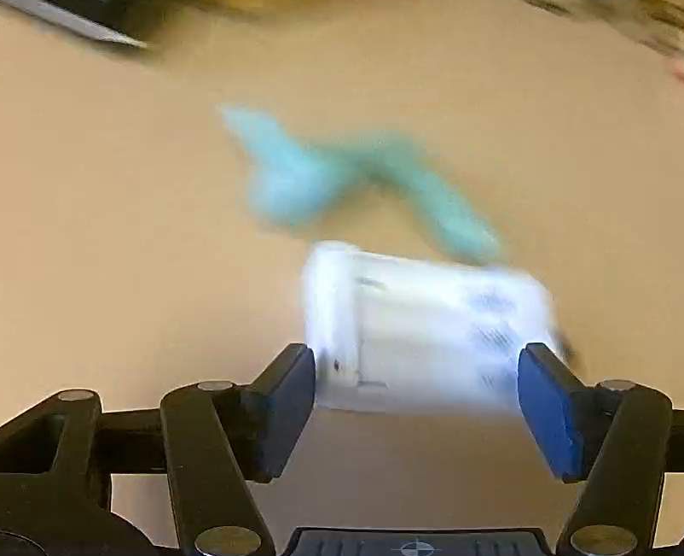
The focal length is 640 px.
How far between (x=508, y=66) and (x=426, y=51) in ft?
0.16

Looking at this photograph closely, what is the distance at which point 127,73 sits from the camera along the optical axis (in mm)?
224

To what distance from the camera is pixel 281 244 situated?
205mm

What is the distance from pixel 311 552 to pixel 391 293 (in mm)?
97

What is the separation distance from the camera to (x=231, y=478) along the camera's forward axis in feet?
0.26

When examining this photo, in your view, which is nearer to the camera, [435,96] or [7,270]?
[7,270]

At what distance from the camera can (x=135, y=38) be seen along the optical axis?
0.704 ft

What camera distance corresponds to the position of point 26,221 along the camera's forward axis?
17.9 cm

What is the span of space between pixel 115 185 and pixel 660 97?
328mm

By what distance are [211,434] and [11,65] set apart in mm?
188

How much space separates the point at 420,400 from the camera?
0.474ft

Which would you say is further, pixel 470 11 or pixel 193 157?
pixel 470 11

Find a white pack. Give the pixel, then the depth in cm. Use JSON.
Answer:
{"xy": [426, 330], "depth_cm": 15.1}

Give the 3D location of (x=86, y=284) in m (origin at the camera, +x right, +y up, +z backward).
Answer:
(-0.075, -0.003, -0.176)

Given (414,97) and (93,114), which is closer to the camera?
(93,114)

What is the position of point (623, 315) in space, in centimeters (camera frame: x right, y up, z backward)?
(11.1, -1.7, -23.5)

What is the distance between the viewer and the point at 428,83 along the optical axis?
28.0 cm

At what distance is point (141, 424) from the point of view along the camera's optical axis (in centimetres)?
9.5
